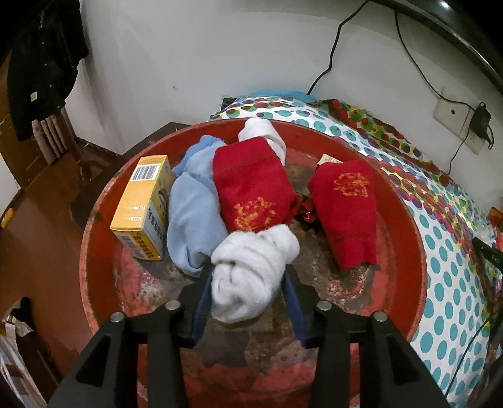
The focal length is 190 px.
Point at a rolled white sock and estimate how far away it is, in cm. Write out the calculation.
Pixel: (248, 276)
Edge pixels: (212, 274), (283, 274)
Apparent size = 283 - 212 = 71 px
Physical size ≈ 4.1 cm
Distance from the camera = focal length · physical size / apparent size = 190 · 4.1 / 71 = 11.0 cm
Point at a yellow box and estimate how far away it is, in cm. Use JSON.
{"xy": [141, 206], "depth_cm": 12.8}
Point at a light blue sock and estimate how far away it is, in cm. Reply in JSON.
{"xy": [195, 216], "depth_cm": 12.5}
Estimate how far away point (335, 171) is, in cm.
16.1
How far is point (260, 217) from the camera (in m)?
0.140
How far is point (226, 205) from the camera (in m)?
0.145
